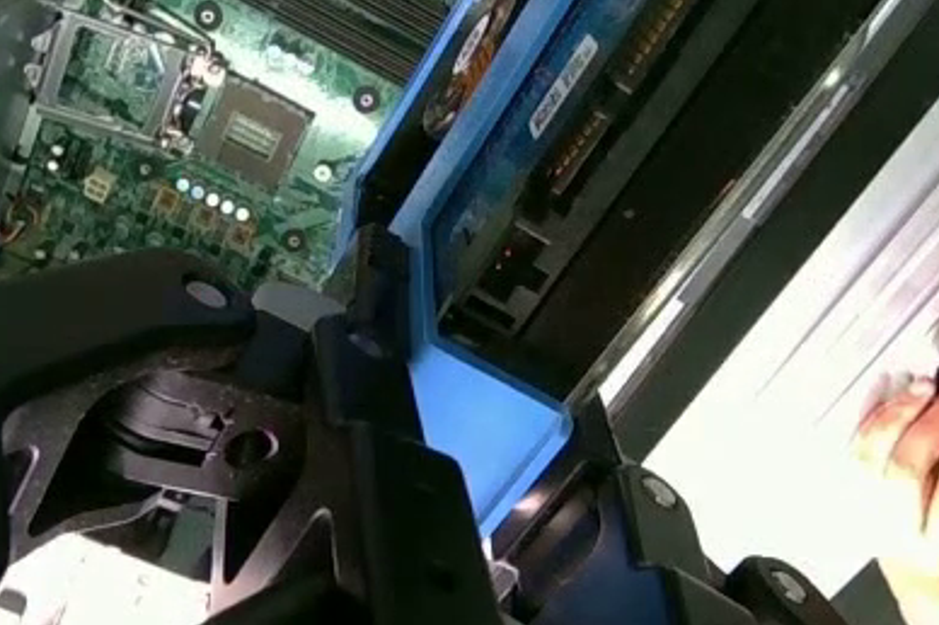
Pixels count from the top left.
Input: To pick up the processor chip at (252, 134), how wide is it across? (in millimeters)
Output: 40 mm.
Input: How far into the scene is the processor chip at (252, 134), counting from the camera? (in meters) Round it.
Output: 0.42 m.
